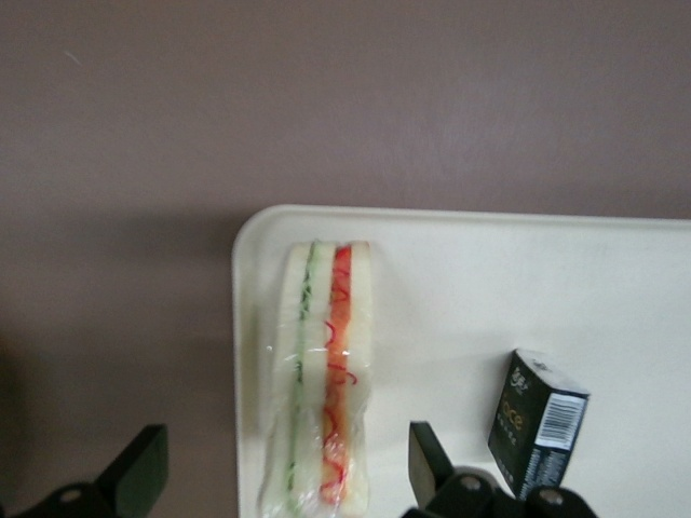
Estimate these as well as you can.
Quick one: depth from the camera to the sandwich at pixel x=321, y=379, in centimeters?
I'd estimate 21.1 centimeters.

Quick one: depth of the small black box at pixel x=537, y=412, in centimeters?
I'd estimate 23.1 centimeters.

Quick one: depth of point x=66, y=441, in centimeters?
I'd estimate 29.3 centimeters.

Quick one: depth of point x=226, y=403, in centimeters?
I'd estimate 28.9 centimeters.

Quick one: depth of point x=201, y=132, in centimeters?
I'd estimate 25.6 centimeters.

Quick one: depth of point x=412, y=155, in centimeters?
I'd estimate 26.0 centimeters.

